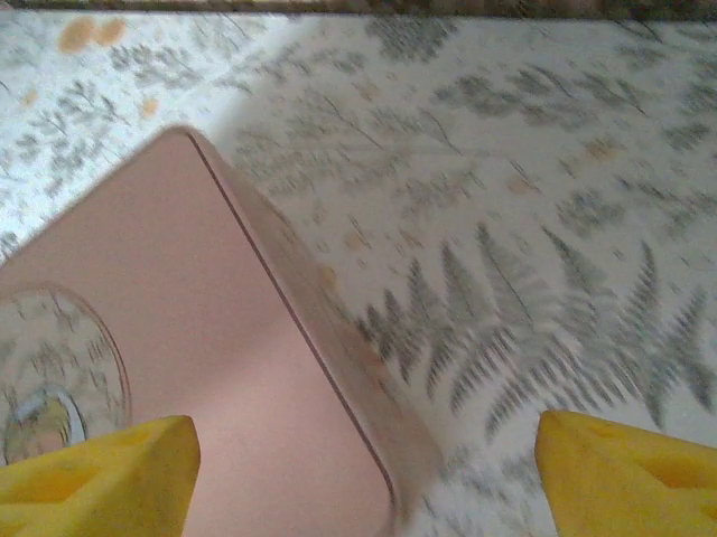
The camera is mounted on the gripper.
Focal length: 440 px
Could you work out the distance between the spot at (372, 301) and the spot at (142, 483)?
A: 13.9 in
B: 20.7 in
C: 6.3 in
D: 9.4 in
Answer: C: 6.3 in
Estimate the real-world distance between the spot at (409, 436) and the spot at (76, 300).
A: 5.6 in
B: 2.6 in
C: 1.2 in
Answer: A: 5.6 in
So how far away from us is the spot at (340, 316) in this picture?
A: 26.8 in
B: 15.1 in
C: 8.5 in
D: 4.8 in
Answer: C: 8.5 in
Relative to the camera, is the spot at (409, 436) farther off than the spot at (372, 301)?
A: No
B: Yes
Answer: A: No
Depth estimate for the spot at (76, 300), please.
A: 6.7 in
B: 3.1 in
C: 1.4 in
Answer: A: 6.7 in
